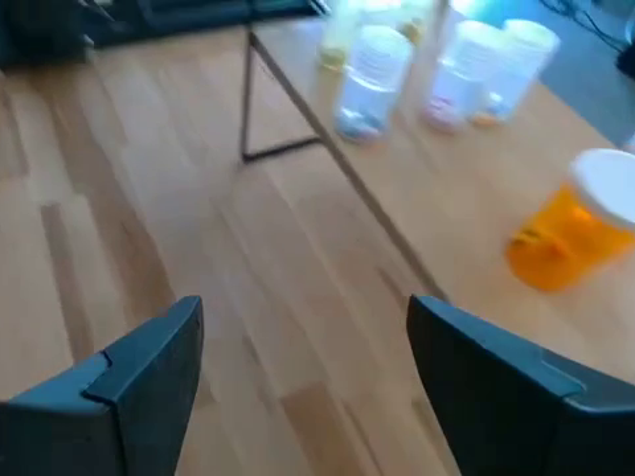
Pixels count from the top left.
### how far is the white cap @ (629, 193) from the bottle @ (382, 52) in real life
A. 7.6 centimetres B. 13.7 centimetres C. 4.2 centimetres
B

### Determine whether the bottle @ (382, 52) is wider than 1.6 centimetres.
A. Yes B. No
A

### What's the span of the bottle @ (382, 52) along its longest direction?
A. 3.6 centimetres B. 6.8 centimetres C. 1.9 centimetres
B

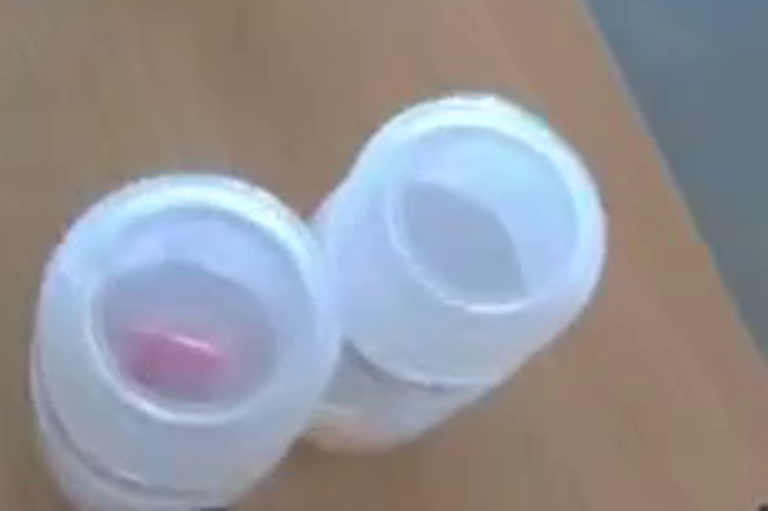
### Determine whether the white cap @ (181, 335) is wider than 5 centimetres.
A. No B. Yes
A

